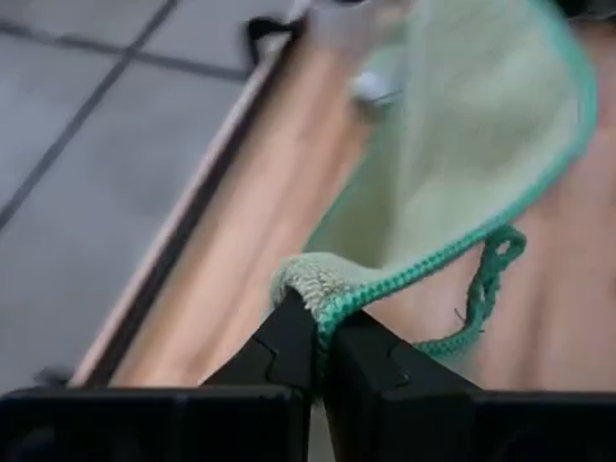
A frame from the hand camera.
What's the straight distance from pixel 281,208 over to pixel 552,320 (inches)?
13
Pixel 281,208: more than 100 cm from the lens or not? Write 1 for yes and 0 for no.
0
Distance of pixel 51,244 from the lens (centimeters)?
154
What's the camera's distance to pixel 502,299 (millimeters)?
455
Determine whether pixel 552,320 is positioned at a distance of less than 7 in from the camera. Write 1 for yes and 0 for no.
0
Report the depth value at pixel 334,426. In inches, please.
3
